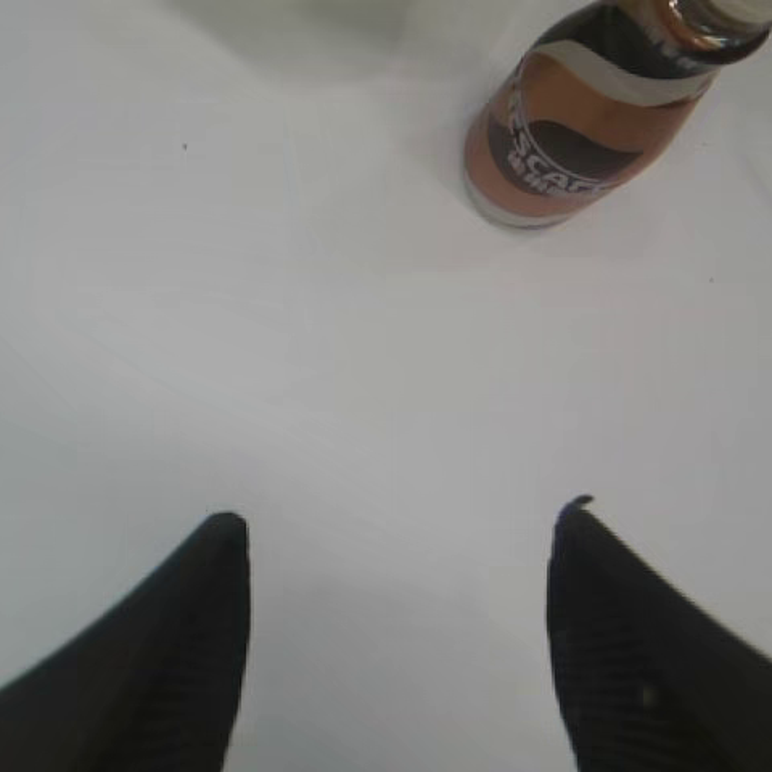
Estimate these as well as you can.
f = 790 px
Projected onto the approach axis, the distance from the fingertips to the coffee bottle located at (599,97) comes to 15.2 centimetres.
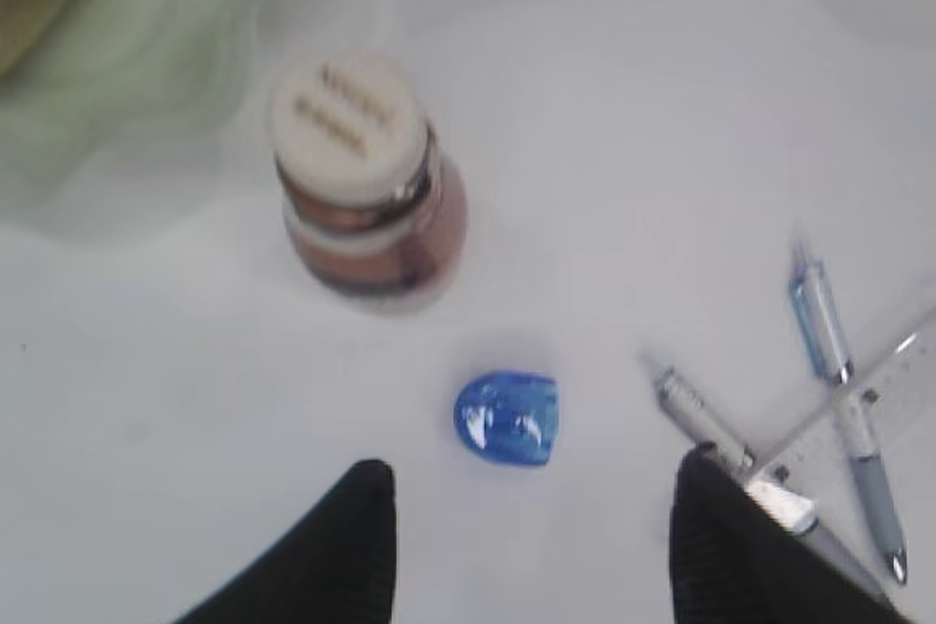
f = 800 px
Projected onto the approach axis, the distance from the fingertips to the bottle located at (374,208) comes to 7.7 centimetres.
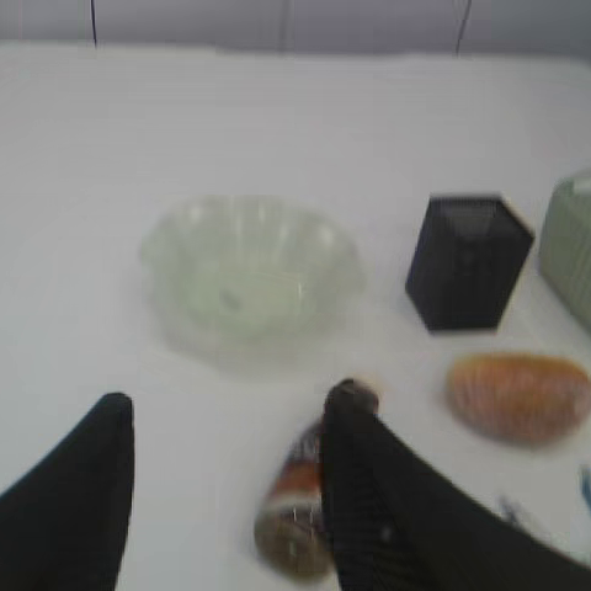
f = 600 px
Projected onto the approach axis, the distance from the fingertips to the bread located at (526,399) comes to 31.1 centimetres.
